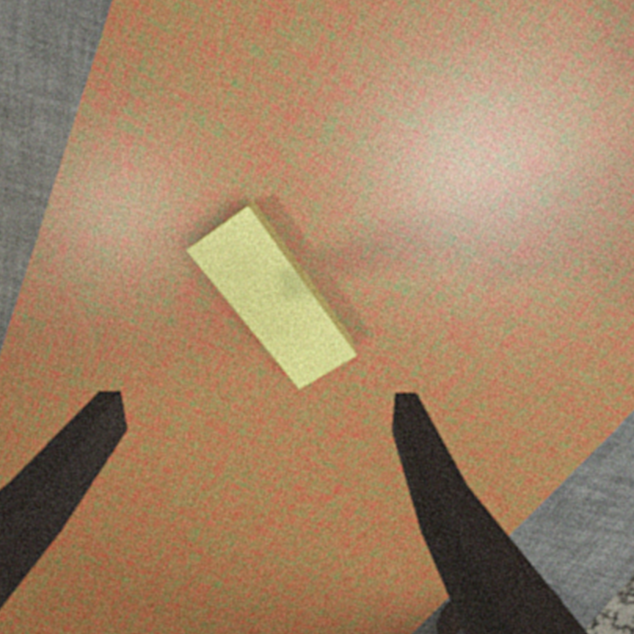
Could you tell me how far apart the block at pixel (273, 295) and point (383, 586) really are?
22.5 centimetres
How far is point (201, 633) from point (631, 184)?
37.6 centimetres
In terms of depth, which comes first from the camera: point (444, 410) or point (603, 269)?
Point (603, 269)
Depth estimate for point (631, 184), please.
17.4 centimetres
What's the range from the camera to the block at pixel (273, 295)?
17.2 centimetres
